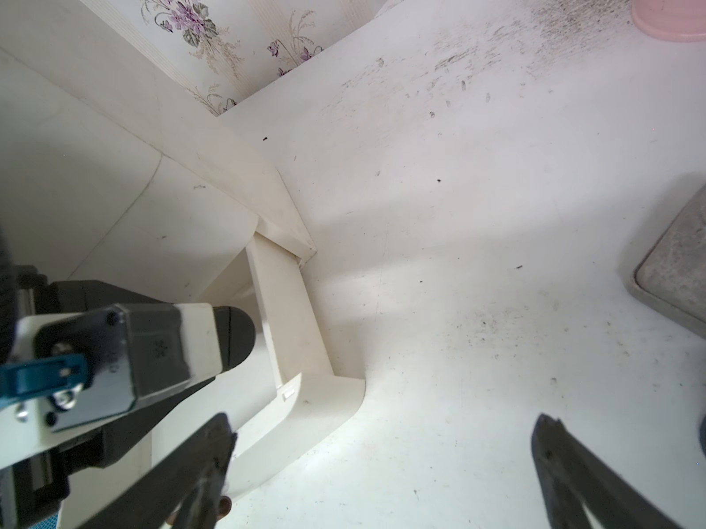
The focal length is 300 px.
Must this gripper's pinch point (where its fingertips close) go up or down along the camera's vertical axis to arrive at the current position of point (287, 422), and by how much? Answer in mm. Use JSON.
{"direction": "down", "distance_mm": 38}

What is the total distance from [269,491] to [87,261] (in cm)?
20.7

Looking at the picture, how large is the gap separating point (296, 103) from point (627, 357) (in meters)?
0.459

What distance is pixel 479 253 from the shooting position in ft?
0.728

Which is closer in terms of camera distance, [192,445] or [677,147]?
[192,445]

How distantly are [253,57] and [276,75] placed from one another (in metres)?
0.044

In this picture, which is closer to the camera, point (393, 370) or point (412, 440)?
point (412, 440)

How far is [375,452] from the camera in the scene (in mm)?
214

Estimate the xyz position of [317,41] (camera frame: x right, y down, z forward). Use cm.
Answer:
(-5.6, -34.6, 49.7)

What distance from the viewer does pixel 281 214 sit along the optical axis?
0.984ft

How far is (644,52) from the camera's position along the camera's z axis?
0.205 meters

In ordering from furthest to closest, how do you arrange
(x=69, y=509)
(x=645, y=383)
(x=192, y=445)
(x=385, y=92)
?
(x=385, y=92) > (x=69, y=509) > (x=645, y=383) > (x=192, y=445)

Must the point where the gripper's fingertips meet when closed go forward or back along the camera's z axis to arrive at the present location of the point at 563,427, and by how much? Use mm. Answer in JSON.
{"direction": "back", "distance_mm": 17}

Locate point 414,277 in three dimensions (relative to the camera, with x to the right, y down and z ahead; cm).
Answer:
(5.2, 1.0, 24.5)

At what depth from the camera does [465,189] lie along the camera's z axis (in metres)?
0.247

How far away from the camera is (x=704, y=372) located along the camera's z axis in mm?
138

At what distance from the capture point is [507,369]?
7.33 inches

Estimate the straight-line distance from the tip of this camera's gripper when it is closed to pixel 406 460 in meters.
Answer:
0.133

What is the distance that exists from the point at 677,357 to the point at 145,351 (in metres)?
0.250

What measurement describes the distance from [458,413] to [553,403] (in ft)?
0.188

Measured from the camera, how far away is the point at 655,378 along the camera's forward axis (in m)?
0.147

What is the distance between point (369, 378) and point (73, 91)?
0.241 m

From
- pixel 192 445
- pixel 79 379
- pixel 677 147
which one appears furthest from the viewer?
pixel 677 147

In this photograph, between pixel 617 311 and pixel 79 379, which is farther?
pixel 617 311

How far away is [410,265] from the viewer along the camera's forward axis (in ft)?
0.822

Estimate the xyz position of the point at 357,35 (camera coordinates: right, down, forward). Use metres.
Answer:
(0.008, -0.305, 0.422)

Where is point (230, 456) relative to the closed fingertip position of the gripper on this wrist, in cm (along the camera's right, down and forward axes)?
(-4.9, 0.9, 0.7)
